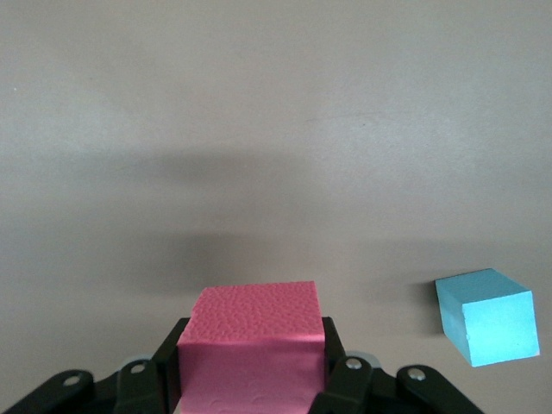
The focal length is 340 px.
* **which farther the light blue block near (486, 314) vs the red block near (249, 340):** The light blue block
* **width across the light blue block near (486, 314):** 8.0 cm
